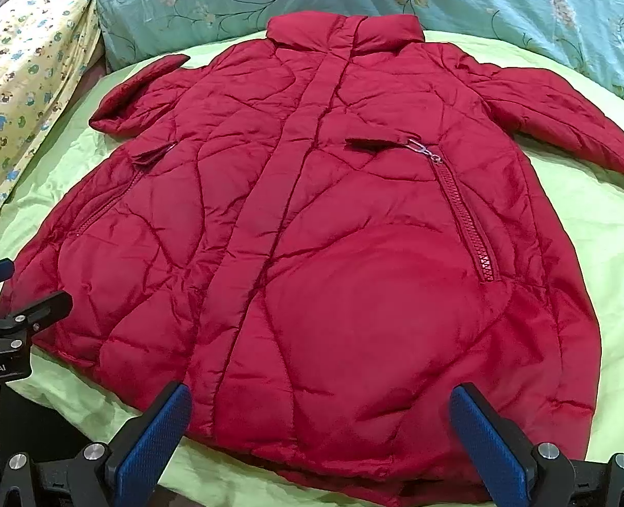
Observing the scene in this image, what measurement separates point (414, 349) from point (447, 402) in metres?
0.029

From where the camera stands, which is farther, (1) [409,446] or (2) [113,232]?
(2) [113,232]

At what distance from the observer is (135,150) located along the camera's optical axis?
354 millimetres

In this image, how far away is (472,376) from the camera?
0.395 ft

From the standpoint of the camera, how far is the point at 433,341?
5.29 inches

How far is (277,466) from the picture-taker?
6.10 inches

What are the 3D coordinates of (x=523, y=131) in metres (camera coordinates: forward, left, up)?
(0.287, -0.240, 0.149)

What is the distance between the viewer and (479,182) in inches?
8.89

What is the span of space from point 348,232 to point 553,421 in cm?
17.6

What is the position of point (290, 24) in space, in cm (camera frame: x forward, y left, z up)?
(45.6, 3.8, 41.1)

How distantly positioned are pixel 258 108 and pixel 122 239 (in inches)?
8.59

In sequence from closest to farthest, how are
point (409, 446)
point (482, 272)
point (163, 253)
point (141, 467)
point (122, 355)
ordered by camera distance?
point (141, 467), point (409, 446), point (482, 272), point (122, 355), point (163, 253)

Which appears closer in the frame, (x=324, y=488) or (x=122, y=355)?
(x=324, y=488)

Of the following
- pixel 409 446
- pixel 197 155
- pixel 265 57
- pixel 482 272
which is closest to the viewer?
pixel 409 446

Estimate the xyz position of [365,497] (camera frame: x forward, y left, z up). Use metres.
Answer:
(0.125, -0.028, -0.124)

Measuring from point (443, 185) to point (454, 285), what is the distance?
110 mm

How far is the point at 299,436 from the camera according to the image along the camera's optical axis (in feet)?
0.464

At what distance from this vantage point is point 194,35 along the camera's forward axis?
23.26 inches

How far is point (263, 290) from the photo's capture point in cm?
21.3

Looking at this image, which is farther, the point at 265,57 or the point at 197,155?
the point at 265,57

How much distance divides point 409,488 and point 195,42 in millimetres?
867

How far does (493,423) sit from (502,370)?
5.3 centimetres

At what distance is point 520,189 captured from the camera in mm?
202
